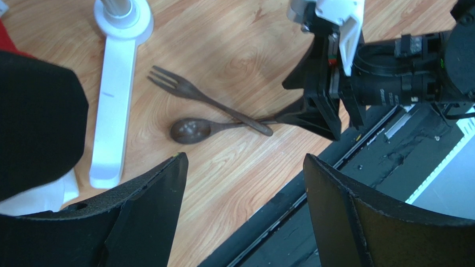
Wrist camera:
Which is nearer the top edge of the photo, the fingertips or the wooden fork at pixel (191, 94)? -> The wooden fork at pixel (191, 94) is nearer the top of the photo than the fingertips.
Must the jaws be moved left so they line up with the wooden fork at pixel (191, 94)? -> yes
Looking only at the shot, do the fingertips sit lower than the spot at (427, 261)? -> No.
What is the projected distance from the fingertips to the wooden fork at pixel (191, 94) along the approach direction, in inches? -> Looks like 5.8 in.
